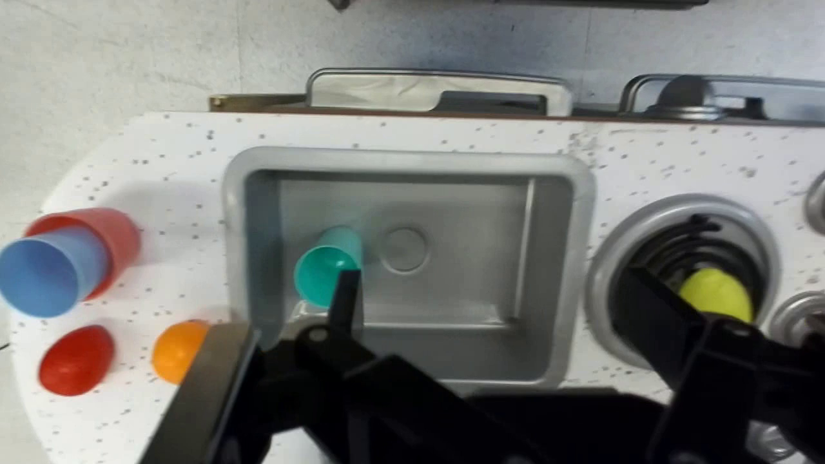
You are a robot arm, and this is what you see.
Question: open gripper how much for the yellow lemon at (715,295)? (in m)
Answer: It's about 0.028 m across.

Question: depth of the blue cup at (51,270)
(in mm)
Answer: About 280 mm from the camera.

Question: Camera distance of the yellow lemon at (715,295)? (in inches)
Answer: I'd estimate 11.7 in.

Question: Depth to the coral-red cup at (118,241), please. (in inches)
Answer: 12.1 in from the camera.

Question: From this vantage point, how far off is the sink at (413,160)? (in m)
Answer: It's roughly 0.320 m from the lens.

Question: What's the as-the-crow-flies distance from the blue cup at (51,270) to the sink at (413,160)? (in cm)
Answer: I get 22.9 cm.

